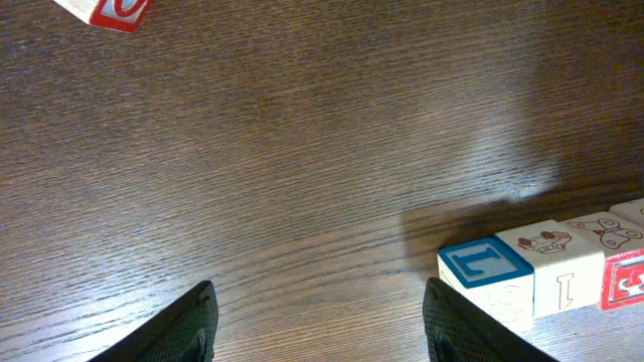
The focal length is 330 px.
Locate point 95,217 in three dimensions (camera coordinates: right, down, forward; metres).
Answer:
(-0.100, 0.016, 0.141)

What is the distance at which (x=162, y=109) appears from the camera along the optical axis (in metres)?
0.129

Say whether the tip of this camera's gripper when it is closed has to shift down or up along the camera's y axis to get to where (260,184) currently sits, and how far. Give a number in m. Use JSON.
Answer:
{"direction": "up", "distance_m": 0.032}

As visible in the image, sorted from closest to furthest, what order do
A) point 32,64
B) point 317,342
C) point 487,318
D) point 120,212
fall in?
point 487,318 → point 32,64 → point 120,212 → point 317,342

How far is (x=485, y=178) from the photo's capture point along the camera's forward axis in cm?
15.3

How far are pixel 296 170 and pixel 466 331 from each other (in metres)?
0.093

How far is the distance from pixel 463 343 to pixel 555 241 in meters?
0.107

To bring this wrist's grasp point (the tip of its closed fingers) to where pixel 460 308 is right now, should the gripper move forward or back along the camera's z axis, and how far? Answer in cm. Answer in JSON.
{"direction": "back", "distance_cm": 2.2}

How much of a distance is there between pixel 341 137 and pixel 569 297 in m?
0.121

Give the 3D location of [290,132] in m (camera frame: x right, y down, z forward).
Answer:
(-0.014, -0.021, 0.137)

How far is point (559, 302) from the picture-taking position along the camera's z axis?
14.1cm

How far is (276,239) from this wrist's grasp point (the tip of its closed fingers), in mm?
62

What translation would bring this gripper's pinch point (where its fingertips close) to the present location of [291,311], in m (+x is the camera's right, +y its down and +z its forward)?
(-0.015, 0.033, 0.072)

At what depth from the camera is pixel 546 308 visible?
142 mm

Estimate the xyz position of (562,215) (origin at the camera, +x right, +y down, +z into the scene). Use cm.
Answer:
(12.2, 1.7, 16.4)

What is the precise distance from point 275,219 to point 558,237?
0.130 metres

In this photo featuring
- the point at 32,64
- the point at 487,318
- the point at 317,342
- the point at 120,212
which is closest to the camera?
the point at 487,318

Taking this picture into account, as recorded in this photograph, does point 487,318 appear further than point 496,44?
No

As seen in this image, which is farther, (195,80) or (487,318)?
(195,80)

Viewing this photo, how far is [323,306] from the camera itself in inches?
6.64

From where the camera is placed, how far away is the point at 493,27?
13.1cm

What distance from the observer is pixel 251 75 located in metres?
0.128

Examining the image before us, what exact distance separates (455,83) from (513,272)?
83mm

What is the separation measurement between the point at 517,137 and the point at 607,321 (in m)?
0.138

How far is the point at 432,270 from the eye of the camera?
0.549 feet

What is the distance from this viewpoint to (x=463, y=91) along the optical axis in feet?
0.453

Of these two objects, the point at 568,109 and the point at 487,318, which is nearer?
the point at 487,318
